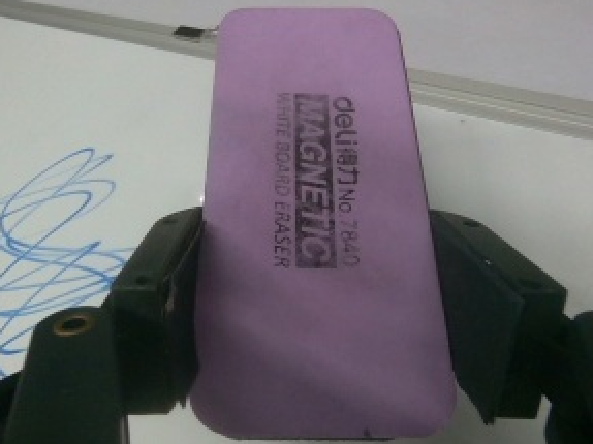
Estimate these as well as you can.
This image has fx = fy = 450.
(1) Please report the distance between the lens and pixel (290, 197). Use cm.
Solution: It's about 8.5 centimeters away.
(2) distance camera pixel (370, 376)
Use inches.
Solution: It's 3.0 inches away.
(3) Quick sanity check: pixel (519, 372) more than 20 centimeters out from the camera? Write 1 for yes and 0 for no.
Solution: 0
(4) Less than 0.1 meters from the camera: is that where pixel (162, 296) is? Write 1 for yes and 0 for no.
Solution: 1
